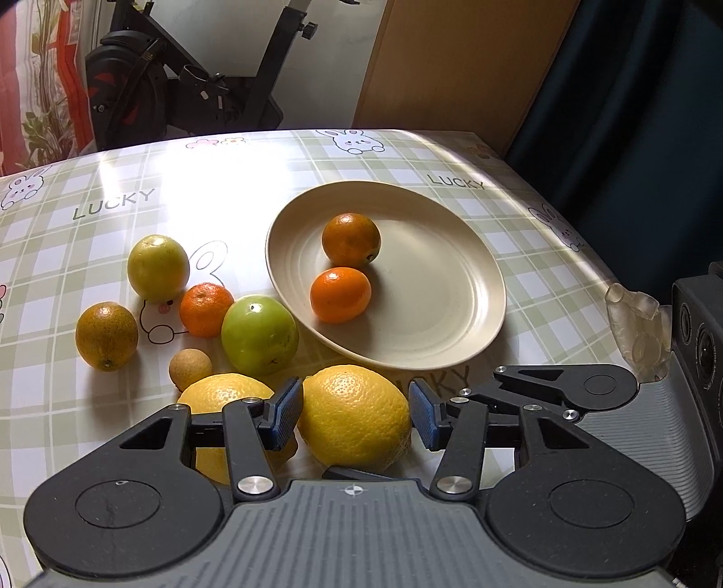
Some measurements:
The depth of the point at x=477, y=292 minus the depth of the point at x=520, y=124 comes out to -0.256 m.
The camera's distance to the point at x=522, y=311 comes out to 0.286 m.
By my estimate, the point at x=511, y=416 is 0.097 m from the camera.
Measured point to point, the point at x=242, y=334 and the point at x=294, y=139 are 0.313 m apart.
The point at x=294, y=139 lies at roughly 0.389 m from the camera.
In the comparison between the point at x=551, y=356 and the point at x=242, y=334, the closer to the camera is the point at x=242, y=334.
